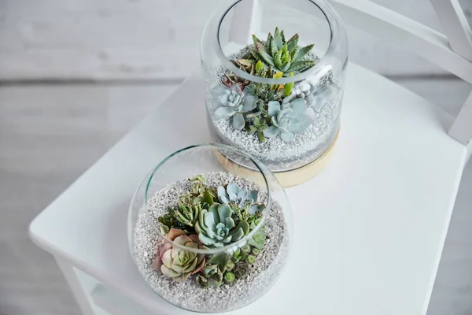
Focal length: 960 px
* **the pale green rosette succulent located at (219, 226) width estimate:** 63 mm
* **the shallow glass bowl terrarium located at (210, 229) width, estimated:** 198 mm
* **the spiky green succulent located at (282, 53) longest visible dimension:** 80 mm
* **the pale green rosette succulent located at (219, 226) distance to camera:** 1112 mm
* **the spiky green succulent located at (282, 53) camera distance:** 1216 mm
